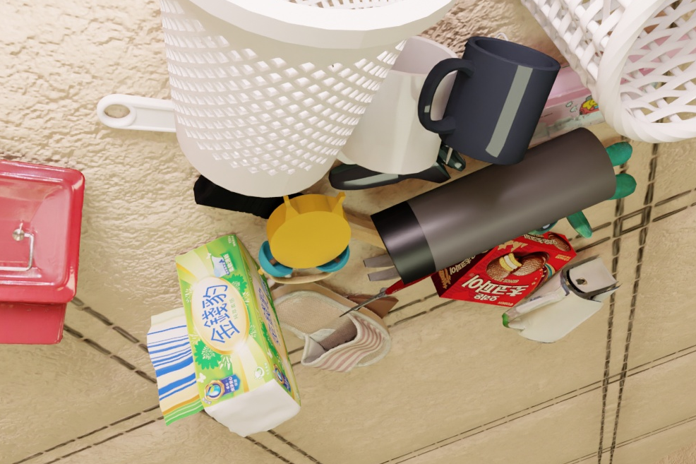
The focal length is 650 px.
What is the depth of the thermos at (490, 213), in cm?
68.4
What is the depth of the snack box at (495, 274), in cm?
90.7
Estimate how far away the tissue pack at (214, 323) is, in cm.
70.6
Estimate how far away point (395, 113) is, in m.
0.52
